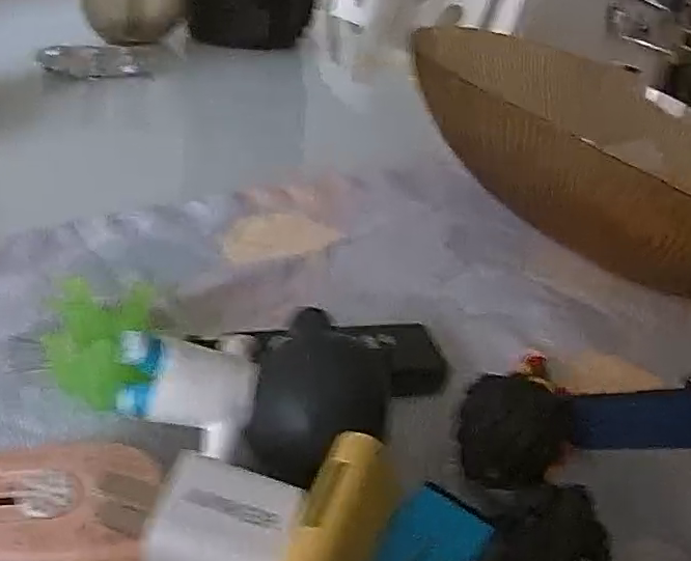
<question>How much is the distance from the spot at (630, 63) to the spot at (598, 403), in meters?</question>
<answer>4.646</answer>
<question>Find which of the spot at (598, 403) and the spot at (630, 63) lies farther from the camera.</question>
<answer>spot at (630, 63)</answer>
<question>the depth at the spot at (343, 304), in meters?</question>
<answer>0.238</answer>
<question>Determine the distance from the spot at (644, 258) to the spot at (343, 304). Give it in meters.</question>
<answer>0.139</answer>
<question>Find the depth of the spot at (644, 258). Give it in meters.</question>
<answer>0.263</answer>
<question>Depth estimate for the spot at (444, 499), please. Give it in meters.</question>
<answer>0.157</answer>
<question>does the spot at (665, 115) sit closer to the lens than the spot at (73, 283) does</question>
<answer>no</answer>
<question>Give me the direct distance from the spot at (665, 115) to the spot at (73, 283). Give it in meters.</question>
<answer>0.431</answer>
